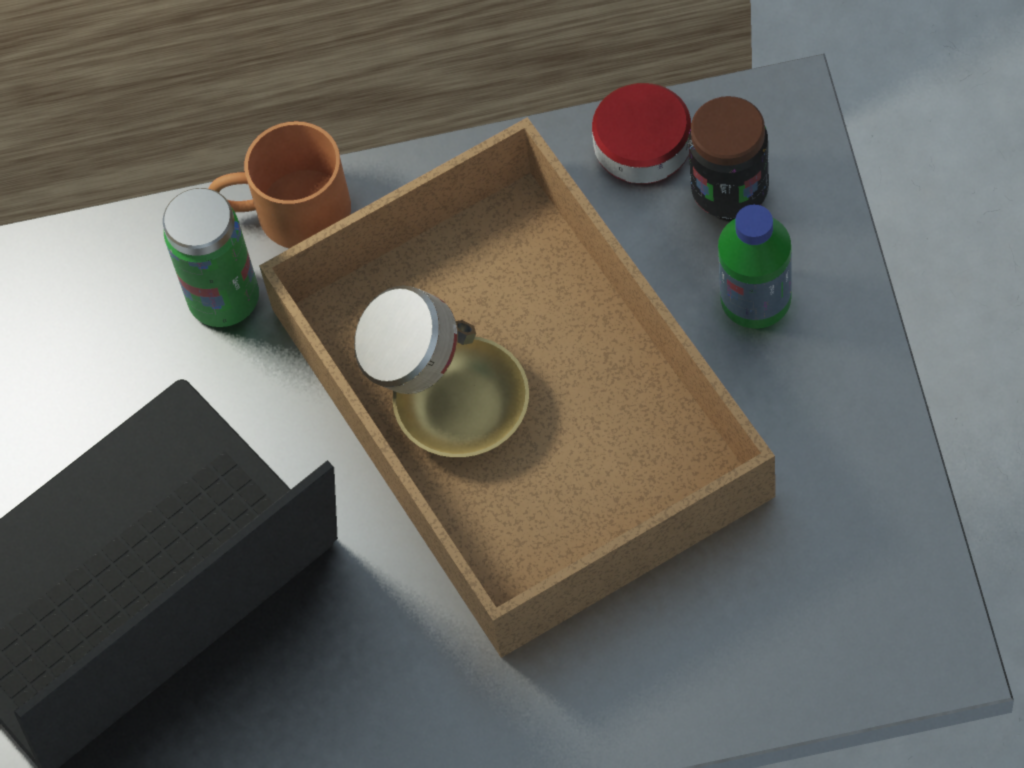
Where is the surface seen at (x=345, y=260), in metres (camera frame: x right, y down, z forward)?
(-0.141, -0.104, 2.649)

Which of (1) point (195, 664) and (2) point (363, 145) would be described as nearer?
(1) point (195, 664)

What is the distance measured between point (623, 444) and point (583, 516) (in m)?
0.072

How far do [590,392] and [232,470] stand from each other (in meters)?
0.302

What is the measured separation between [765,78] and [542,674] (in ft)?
1.923

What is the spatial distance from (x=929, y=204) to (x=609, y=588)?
44.96 inches

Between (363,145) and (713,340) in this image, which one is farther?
(363,145)

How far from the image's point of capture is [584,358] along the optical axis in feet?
8.572

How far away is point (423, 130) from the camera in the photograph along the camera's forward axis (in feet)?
11.057

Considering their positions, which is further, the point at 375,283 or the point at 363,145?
the point at 363,145

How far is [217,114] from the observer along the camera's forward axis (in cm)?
326.9

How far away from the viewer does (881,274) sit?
8.631 feet

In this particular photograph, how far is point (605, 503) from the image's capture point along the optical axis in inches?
100.36

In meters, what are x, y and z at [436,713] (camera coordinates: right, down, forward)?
(-0.060, 0.260, 2.479)

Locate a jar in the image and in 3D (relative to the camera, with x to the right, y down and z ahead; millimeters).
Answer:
(210, 257), at (-245, -103, 2554)

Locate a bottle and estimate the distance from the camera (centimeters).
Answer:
(755, 268), 253.5 centimeters

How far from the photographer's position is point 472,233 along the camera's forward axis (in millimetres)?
2678

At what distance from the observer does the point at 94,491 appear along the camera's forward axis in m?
2.582

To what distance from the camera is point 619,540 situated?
245.4 cm
